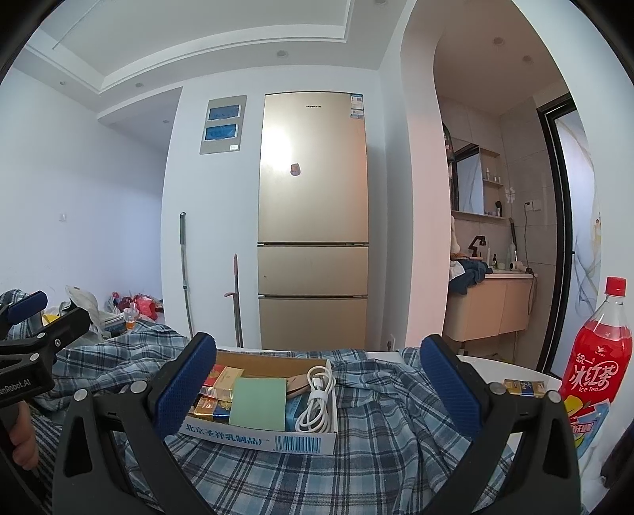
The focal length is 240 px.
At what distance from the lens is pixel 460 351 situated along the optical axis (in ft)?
5.350

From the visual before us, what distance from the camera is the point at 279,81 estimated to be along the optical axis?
1531 millimetres

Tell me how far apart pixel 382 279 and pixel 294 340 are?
818 millimetres

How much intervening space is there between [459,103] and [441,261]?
1.571 m

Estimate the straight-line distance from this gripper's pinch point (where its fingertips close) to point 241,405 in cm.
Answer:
20.9

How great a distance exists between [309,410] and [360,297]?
0.922 m

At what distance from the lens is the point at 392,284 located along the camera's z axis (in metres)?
1.518

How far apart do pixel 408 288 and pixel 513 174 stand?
155.8 cm

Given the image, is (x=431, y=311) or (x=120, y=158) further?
(x=120, y=158)

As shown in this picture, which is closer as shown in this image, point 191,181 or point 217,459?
point 217,459

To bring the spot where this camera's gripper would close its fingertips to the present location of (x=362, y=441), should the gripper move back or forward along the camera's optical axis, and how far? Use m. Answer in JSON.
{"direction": "forward", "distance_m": 0.104}

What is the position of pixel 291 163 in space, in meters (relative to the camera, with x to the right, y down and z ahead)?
(-0.115, -0.483, 1.090)

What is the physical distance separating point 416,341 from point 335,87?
6.245 ft

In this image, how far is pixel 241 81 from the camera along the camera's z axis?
1.519m

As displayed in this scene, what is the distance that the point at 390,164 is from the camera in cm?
150.6

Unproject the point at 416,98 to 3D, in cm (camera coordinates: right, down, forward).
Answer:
(60.5, -100.6, 112.7)

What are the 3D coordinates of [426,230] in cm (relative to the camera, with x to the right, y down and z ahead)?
(59.1, -18.0, 119.7)

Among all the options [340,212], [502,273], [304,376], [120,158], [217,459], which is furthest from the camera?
[120,158]

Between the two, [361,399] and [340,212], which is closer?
[361,399]

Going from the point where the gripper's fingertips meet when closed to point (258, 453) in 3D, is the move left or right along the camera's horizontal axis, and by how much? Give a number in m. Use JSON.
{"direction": "left", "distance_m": 0.066}

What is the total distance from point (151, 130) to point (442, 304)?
3.633 metres

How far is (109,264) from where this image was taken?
87.13 inches

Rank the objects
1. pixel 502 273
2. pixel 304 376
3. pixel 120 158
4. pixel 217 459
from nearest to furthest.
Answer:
pixel 217 459 < pixel 304 376 < pixel 502 273 < pixel 120 158

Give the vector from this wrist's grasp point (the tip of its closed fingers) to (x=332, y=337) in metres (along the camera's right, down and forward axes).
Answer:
(0.080, 0.319, 1.025)

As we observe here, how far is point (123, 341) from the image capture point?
0.356 m

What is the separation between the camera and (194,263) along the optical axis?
1.636 meters

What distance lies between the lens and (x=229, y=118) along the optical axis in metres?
1.544
